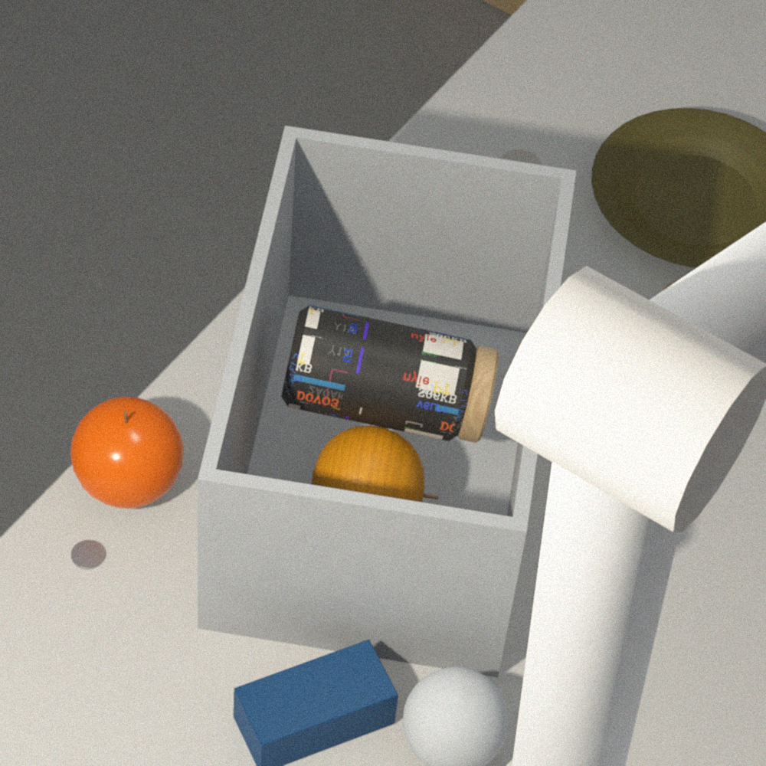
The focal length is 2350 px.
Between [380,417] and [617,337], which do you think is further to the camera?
[380,417]

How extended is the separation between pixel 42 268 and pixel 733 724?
4.799 ft

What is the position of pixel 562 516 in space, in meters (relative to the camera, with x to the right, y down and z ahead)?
(0.072, 0.054, 0.943)

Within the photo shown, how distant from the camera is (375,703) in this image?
1.478 m

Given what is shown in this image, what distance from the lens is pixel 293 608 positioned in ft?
4.954

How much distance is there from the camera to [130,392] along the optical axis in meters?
2.692

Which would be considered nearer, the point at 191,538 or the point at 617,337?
the point at 617,337

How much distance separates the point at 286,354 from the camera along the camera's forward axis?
168.8 cm

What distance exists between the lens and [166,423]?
5.162ft

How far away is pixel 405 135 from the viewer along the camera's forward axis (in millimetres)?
1832

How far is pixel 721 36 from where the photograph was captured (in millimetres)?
1923

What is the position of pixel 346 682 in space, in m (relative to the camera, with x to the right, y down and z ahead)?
(-0.023, 0.189, 1.486)

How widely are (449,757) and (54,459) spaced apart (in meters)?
1.253

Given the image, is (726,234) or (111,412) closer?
(111,412)

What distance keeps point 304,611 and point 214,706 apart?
8.5cm

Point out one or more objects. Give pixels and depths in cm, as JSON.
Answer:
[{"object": "plate", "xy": [682, 182], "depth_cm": 181.5}, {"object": "jar", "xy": [389, 375], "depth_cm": 153.5}]

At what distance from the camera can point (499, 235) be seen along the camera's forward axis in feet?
5.370

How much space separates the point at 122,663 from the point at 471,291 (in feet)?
1.236
